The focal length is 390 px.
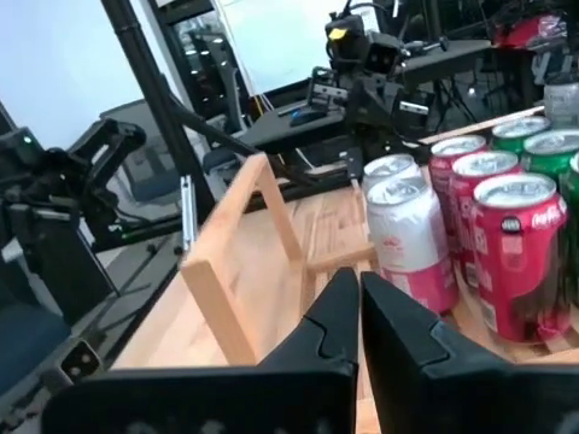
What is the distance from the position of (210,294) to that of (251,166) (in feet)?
0.624

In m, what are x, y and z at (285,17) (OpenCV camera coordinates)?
(-0.027, -1.614, 3.154)

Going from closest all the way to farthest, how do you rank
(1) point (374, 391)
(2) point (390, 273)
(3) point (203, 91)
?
(1) point (374, 391) → (2) point (390, 273) → (3) point (203, 91)

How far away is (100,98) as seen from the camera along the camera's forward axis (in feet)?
10.619

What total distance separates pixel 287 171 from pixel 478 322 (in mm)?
507

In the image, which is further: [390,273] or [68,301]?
[68,301]

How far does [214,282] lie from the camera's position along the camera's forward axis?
0.240 m

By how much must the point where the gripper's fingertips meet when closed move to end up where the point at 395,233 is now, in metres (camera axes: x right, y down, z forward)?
(0.066, -0.005, 0.210)

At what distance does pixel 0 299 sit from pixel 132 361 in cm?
155.7

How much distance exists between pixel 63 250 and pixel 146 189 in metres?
0.916

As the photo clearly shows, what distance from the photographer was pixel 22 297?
5.316 ft

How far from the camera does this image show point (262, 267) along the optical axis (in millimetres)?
574

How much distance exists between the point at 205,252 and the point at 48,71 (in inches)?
124.73

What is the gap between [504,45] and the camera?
2389mm

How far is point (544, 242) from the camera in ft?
0.803

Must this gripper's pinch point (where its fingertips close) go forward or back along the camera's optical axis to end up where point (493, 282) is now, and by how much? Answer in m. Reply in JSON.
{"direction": "forward", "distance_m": 0.168}

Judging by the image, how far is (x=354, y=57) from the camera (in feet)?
1.821

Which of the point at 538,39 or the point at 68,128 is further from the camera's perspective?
the point at 68,128

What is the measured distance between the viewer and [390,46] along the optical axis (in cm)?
53.2

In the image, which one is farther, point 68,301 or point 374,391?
point 68,301

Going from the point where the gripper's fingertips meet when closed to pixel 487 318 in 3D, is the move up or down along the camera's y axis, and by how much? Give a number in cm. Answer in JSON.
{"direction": "down", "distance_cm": 6.5}

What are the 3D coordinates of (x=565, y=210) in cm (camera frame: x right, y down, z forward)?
(18.7, -0.5, 24.5)

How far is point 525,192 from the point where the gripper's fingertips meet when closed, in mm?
207

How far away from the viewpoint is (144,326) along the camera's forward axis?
53.3 cm

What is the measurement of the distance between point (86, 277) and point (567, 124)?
110.31 inches

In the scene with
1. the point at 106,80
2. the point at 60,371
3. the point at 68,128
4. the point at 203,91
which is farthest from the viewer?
the point at 203,91

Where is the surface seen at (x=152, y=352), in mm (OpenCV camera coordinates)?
(-158, 159, 473)
